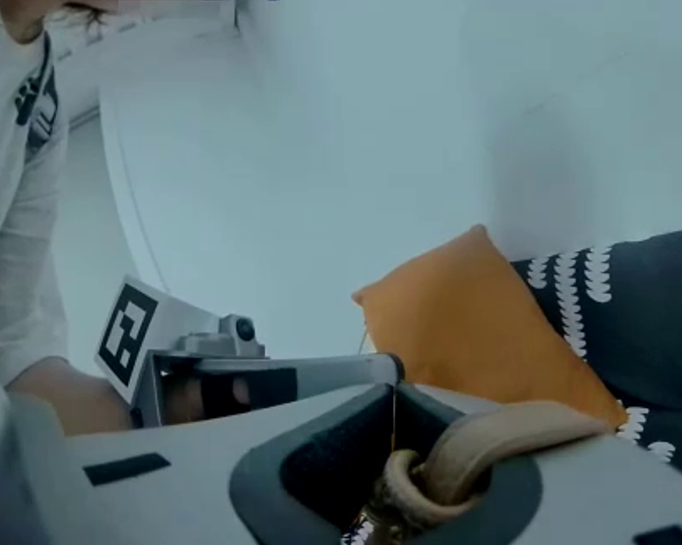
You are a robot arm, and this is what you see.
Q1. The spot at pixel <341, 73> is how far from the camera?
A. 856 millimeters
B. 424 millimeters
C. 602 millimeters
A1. A

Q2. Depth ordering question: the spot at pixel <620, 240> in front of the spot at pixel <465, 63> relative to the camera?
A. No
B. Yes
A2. B

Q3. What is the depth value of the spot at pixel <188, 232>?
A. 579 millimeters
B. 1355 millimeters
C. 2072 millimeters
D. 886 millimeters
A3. B

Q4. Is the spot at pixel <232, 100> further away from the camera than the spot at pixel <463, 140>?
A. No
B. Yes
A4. B

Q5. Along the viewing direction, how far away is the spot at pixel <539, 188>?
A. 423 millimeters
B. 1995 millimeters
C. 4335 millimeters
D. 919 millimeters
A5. A

